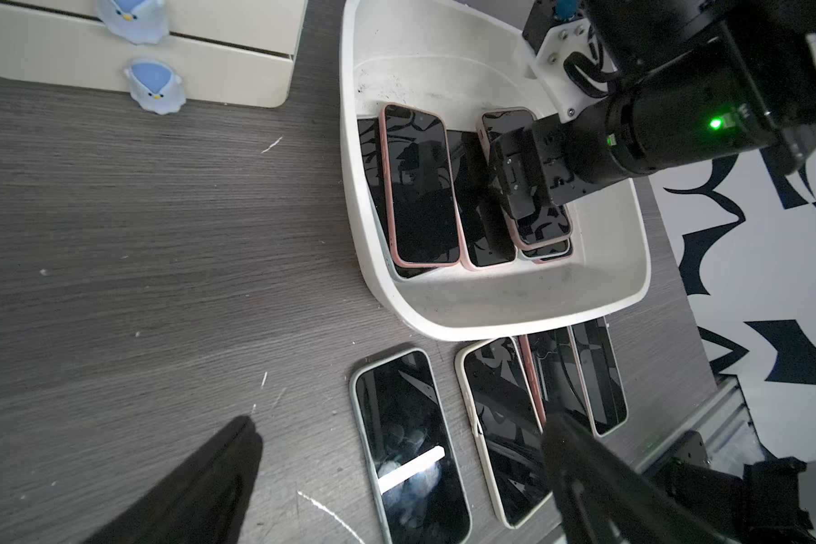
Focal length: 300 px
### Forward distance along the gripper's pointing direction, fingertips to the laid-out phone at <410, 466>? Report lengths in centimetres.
8.5

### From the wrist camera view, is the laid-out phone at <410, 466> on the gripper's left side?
no

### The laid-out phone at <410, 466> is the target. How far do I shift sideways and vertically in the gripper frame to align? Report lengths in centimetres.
1.3 to the right, 15.8 down

